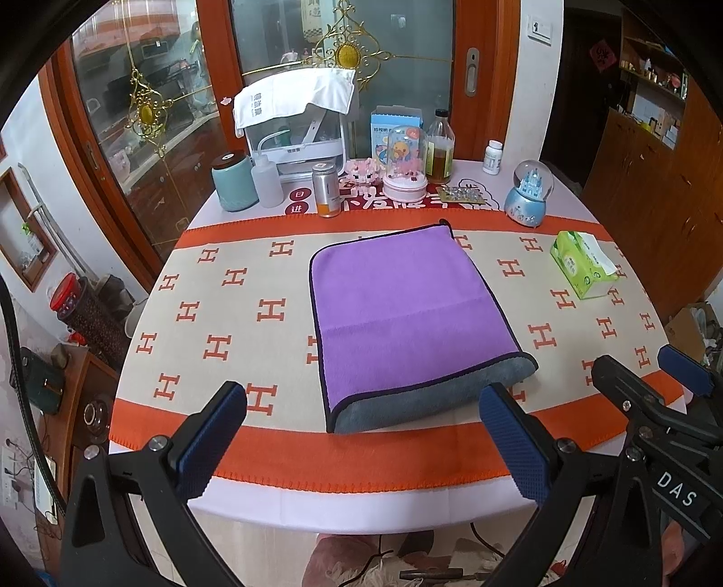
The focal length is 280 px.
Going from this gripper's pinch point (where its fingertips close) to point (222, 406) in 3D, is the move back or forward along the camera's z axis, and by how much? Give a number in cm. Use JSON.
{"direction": "back", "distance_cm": 4.2}

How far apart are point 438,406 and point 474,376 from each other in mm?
64

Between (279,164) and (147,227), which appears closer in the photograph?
(279,164)

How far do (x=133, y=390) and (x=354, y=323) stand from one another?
1.339 feet

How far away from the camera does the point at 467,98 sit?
1.984ft

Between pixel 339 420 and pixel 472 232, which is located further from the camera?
pixel 472 232

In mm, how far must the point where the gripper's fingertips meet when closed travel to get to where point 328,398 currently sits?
231

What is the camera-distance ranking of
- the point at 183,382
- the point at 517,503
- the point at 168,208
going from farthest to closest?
the point at 168,208 → the point at 183,382 → the point at 517,503

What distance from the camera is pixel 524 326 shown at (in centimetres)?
39.2

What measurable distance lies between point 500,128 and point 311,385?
88.1 cm

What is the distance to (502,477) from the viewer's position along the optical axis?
10.42 inches

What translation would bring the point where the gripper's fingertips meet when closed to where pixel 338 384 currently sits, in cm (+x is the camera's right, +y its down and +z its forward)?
(-2.7, 6.7, 22.2)

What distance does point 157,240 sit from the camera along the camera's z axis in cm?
104.2

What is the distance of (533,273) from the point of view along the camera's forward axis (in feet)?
1.501

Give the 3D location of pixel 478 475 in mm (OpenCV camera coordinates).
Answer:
(144, 205, 271)

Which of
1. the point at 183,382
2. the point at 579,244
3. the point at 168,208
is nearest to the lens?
the point at 183,382

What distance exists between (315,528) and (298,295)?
0.347 m

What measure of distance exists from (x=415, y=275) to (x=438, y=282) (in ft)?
0.132

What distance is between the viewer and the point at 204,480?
0.069 meters

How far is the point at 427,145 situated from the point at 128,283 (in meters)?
1.557

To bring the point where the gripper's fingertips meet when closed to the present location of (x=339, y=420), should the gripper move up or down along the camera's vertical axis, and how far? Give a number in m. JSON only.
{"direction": "down", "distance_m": 0.101}

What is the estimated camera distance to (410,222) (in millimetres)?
551

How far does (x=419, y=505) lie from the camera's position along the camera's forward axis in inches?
10.16

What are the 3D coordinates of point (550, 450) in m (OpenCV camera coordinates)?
(0.059, 0.045, 0.062)

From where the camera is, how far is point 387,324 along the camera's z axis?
1.323 ft

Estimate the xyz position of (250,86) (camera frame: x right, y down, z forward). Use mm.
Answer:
(-268, -539, 483)

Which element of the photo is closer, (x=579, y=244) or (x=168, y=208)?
(x=579, y=244)
